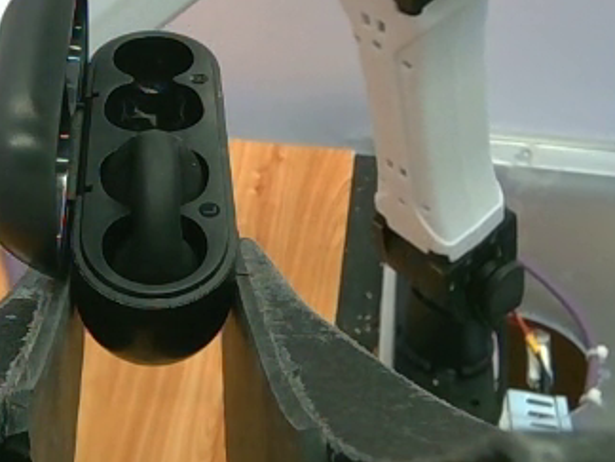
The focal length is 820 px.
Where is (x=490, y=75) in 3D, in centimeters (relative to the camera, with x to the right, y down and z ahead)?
(17.7, -15.5, 84.1)

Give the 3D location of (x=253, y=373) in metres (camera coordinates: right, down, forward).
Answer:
(-0.007, 0.018, 0.105)

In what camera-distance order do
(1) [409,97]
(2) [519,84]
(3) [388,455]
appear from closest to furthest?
(3) [388,455], (1) [409,97], (2) [519,84]

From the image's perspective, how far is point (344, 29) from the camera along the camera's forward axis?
2.715 feet

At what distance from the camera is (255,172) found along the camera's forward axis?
0.811 meters

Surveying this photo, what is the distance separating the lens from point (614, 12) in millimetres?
788

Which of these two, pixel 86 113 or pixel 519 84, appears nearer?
pixel 86 113

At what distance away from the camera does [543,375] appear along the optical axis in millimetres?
644

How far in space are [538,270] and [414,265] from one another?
22.2 cm

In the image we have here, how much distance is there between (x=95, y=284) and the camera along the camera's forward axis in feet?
0.355

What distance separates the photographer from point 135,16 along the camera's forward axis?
0.276 m

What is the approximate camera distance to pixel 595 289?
0.716 meters

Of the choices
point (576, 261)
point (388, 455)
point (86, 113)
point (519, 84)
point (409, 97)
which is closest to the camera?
point (388, 455)

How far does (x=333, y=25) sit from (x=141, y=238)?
29.30 inches

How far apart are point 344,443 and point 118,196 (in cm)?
6.5

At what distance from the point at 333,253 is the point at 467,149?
276mm

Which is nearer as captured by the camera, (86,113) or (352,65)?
(86,113)

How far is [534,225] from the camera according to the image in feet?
2.543

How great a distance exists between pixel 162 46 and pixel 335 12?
0.698m

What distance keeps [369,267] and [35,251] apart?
63.7cm

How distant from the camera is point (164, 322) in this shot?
0.110m

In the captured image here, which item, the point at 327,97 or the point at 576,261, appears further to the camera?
the point at 327,97

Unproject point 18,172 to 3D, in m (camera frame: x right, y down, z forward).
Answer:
(-0.037, -0.007, 0.100)
